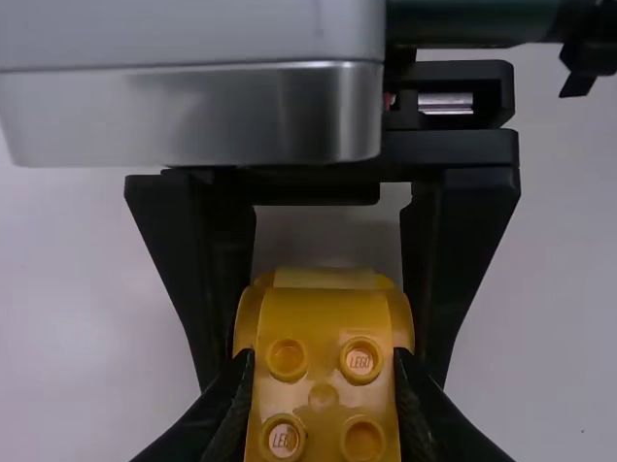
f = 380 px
The distance from the camera to the point at (428, 109) comes out to 0.09 m.
Between the point at (421, 69) and the point at (395, 243), the more distant from the lens is the point at (395, 243).
The real-world distance between the point at (358, 389) and the point at (413, 92) is approximately 0.07 m.
Depth comparison of the point at (28, 247) and the point at (413, 92): the farther is the point at (28, 247).
The real-world distance between the point at (338, 438) and the point at (421, 69) is approximately 0.09 m.
The picture puts the point at (358, 389) at a depth of 0.08 m.
